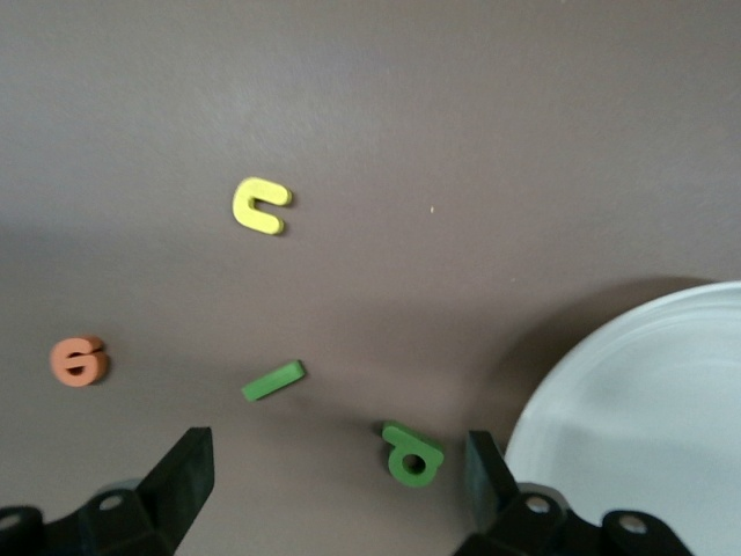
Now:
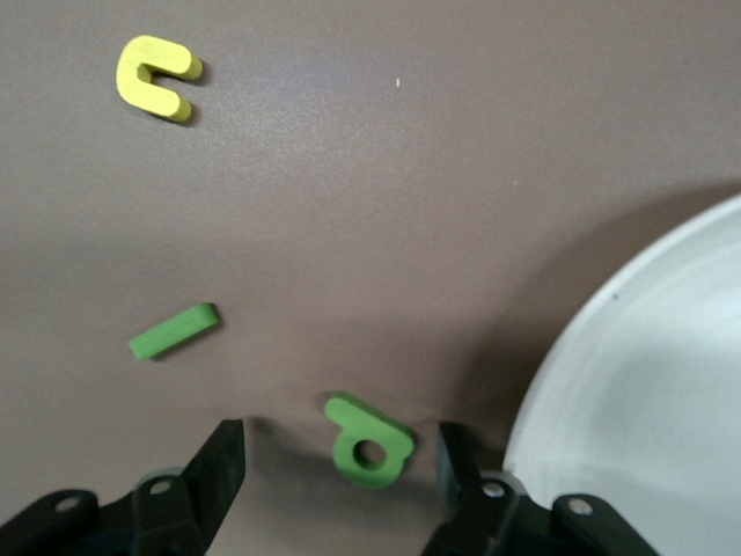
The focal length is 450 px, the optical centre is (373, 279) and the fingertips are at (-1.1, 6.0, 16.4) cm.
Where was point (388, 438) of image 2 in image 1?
[425, 452]
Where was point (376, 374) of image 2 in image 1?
[416, 406]
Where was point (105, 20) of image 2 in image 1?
[221, 162]
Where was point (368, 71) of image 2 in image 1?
[411, 200]
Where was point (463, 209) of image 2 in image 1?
[476, 295]
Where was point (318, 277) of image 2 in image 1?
[375, 340]
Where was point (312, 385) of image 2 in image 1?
[372, 416]
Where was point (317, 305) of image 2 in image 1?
[375, 360]
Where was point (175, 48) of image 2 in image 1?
[276, 187]
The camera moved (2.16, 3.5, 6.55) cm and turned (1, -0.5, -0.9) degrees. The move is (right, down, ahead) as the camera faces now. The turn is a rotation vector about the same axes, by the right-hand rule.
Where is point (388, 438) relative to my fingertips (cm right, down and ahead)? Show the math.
In image 1: (425, 452)
Lens distortion: small
Corrected for the turn = (425, 452) rotated by (-1, 0.5, 0.9) degrees = (427, 462)
Disparity in x = 427 - 388 = 39 px
Pixels from centre = 427 - 373 = 54 px
Depth = (focal length · move right - pixels from centre · move ahead) / disparity = (450 · 2.16 - 54 · 6.55) / 39 = (972 - 353.7) / 39 = 618.3 / 39 = 15.9 cm
Right of the camera = (x - centre x) · depth / focal length = (388 - 373) · 15.9 / 450 = 0.5 cm
Down from the camera = (y - centre y) · depth / focal length = (438 - 279) · 15.9 / 450 = 5.6 cm
Offset = (right, down, depth) - fingertips = (0.5, 5.6, 15.9) - (-1.1, 6.0, 16.4) = (1.6, -0.4, -0.5) cm
Between the fingers? yes
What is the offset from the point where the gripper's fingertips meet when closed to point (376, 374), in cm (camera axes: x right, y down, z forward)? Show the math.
In image 1: (416, 406)
Lens distortion: small
Corrected for the turn = (416, 406) rotated by (-1, 0.5, 0.9) degrees = (418, 415)
Disparity in x = 418 - 376 = 42 px
Pixels from centre = 418 - 373 = 45 px
Depth = (focal length · move right - pixels from centre · move ahead) / disparity = (450 · 2.16 - 45 · 6.55) / 42 = (972 - 294.75) / 42 = 677.25 / 42 = 16.1 cm
Right of the camera = (x - centre x) · depth / focal length = (376 - 373) · 16.1 / 450 = 0.1 cm
Down from the camera = (y - centre y) · depth / focal length = (374 - 279) · 16.1 / 450 = 3.4 cm
Offset = (right, down, depth) - fingertips = (0.1, 3.4, 16.1) - (-1.1, 6.0, 16.4) = (1.2, -2.6, -0.3) cm
Between the fingers? no
